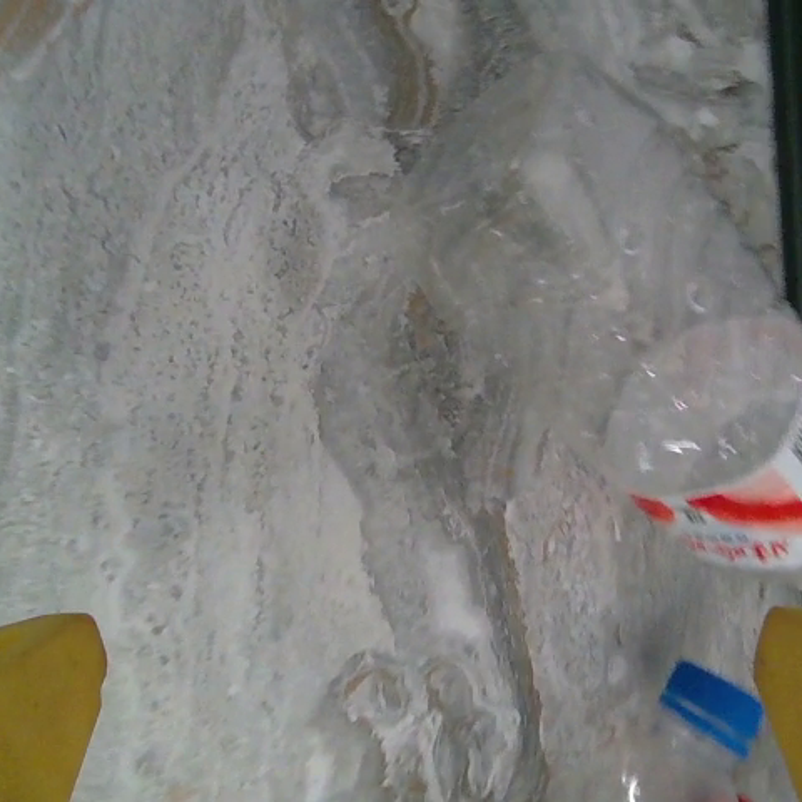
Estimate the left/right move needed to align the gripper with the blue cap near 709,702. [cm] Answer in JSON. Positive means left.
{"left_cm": -9.4}
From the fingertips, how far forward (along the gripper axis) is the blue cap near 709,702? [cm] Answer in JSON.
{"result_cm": 8.1}
